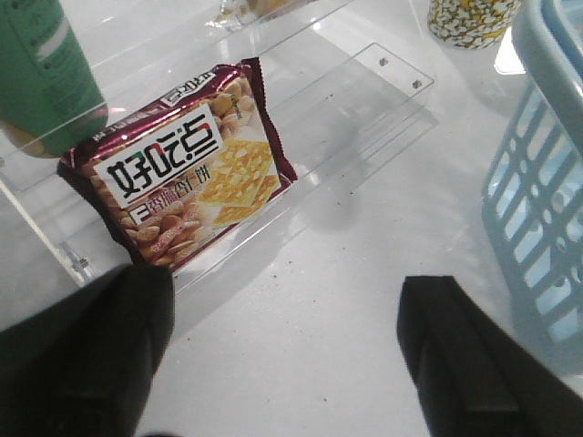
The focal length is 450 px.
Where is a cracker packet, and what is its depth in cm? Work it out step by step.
Location: (173, 175)
Opposite edges: (105, 220), (271, 120)
Apparent size = sqrt((271 - 105)**2 + (220 - 120)**2) = 194 px
Real size ~ 13.6 cm
Distance = focal length * real size / apparent size = 450 * 13.6 / 194 = 31.5 cm
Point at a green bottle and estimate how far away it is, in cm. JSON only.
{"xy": [49, 88], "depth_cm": 25.4}
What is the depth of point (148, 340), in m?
0.09
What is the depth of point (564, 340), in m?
0.28
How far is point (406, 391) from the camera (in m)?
0.31
